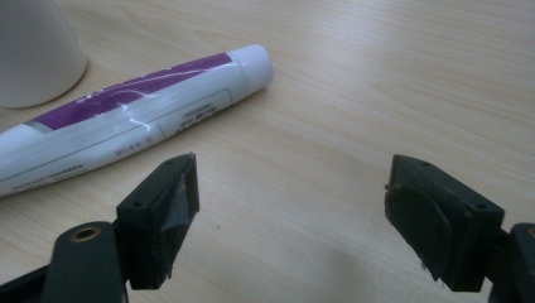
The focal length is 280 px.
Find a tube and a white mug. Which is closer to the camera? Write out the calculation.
Tube: pixel (105, 126), depth ≈ 13.9 cm
White mug: pixel (43, 59), depth ≈ 16.4 cm
Compare the depths: 13.9 < 16.4
Answer: tube
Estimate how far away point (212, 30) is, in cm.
22.5
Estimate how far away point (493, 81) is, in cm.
19.3
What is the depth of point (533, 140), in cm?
16.4
